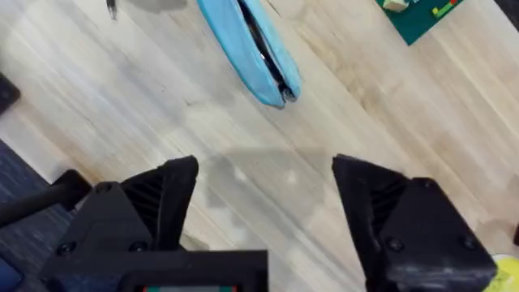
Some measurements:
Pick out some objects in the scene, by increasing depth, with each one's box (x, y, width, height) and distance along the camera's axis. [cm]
- light blue pencil case: [198, 0, 104, 108]; 40.7 cm
- black plastic object: [0, 73, 20, 41]; 43.7 cm
- black plastic object: [0, 170, 92, 58]; 44.1 cm

